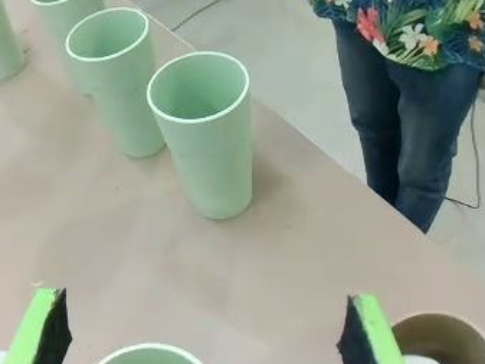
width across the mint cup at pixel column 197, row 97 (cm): 7.3
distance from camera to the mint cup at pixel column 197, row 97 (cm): 48.8
